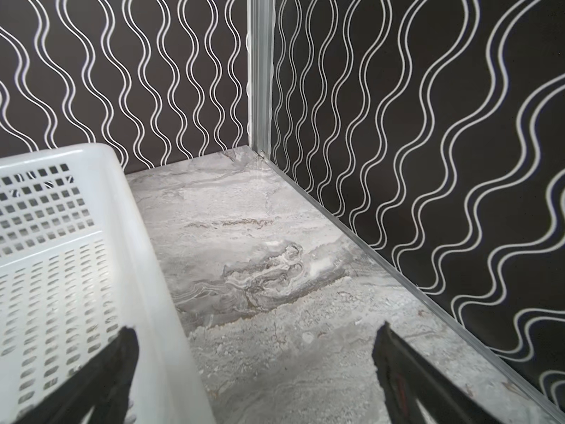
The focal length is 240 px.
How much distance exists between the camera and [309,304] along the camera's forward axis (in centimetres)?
25.4

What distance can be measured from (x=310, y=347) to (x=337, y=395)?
0.122 ft

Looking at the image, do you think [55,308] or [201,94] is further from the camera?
[201,94]

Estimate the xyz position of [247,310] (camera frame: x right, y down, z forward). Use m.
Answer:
(-0.037, 0.092, 0.239)

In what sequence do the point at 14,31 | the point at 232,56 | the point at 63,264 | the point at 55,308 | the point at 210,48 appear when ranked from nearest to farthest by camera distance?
the point at 55,308, the point at 63,264, the point at 14,31, the point at 210,48, the point at 232,56

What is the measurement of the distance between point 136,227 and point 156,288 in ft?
0.193

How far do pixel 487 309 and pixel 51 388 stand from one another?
410mm

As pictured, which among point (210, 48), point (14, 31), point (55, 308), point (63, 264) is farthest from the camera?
point (210, 48)

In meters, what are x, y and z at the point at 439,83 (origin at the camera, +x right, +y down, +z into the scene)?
(0.149, -0.117, 0.244)

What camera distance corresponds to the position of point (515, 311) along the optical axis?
10.03 inches

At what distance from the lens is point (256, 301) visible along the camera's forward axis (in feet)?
0.809

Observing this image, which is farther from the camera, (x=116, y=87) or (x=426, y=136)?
(x=116, y=87)

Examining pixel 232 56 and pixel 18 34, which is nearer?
pixel 18 34

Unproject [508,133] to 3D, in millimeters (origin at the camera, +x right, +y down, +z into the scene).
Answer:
(184, -61, 216)

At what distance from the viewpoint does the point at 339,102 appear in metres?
0.354

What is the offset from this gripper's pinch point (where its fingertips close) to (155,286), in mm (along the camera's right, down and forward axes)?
(-64, -7, 40)

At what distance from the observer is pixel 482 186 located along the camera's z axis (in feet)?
0.795

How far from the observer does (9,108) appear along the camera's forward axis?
0.992 ft

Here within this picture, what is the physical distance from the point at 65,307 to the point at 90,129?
296 millimetres

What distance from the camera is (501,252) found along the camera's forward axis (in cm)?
24.8

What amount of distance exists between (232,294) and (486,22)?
12.33 inches

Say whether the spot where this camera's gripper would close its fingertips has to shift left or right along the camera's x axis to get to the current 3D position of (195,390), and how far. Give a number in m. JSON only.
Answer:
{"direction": "left", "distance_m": 0.027}

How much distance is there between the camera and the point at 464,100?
9.13 inches

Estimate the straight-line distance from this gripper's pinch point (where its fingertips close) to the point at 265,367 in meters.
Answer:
0.132

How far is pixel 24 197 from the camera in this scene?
9.20 inches

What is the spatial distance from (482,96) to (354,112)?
14.4 centimetres

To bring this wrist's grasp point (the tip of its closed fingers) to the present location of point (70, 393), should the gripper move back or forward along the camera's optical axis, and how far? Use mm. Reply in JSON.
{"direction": "back", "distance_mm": 38}
